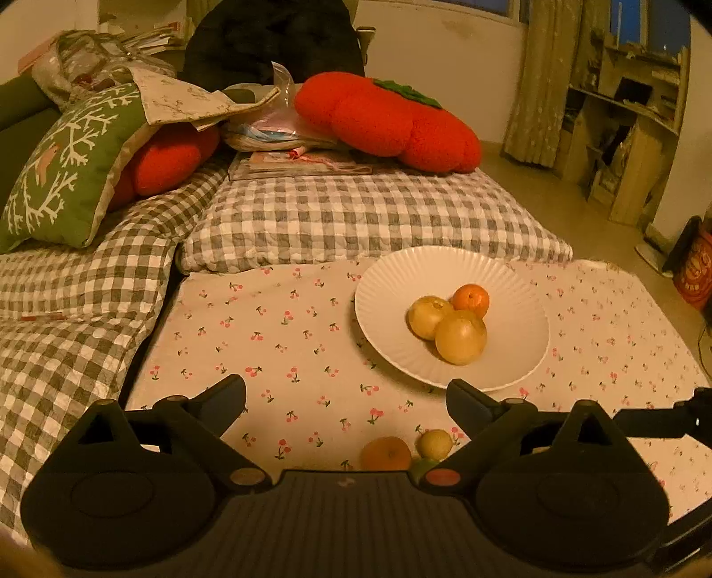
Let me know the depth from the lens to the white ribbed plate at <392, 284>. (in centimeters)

36.4

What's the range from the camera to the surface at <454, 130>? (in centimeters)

48.8

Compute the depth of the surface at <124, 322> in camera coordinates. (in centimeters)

30.6

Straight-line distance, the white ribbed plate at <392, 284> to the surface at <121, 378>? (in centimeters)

30.1

